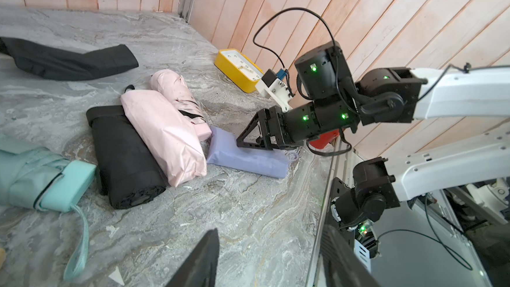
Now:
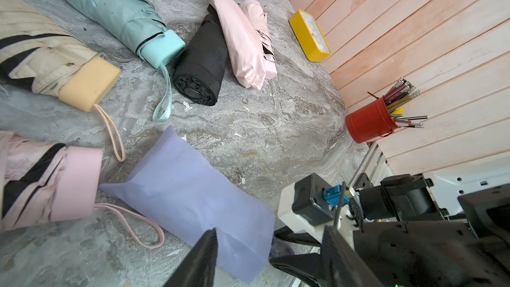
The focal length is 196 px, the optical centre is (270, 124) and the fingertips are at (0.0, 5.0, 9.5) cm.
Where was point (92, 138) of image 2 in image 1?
out of view
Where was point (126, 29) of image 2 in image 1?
[11, 194]
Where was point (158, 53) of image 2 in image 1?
[63, 198]
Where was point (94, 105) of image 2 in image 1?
out of view
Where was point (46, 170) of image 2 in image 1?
out of view
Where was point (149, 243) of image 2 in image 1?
out of view
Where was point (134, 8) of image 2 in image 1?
[15, 166]
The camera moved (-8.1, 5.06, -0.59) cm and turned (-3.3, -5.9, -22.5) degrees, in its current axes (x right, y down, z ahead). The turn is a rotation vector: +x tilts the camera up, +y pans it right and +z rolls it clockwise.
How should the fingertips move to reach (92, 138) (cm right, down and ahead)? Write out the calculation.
In image 1: out of view, so can't triangulate
Depth by eye ≈ 18.5 cm
Right of the camera ≈ -16.9 cm
Down from the camera ≈ 1.2 cm
Offset = (right, down, depth) − fingertips = (-16.9, 1.2, 18.5) − (0.0, 5.0, 9.5) = (-16.9, -3.8, 9.0) cm
Would the fingertips close on that exact spot? no
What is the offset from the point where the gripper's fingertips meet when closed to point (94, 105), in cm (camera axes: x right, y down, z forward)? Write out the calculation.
In image 1: out of view, so can't triangulate
Depth by eye ≈ 18.1 cm
Right of the camera = (x − centre x) × depth / focal length = (94 − 270) × 18.1 / 196 = -16.3 cm
Down from the camera = (y − centre y) × depth / focal length = (105 − 124) × 18.1 / 196 = -1.8 cm
Offset = (right, down, depth) − fingertips = (-16.3, -1.8, 18.1) − (0.0, 5.0, 9.5) = (-16.3, -6.8, 8.6) cm
Would the fingertips close on that exact spot? no
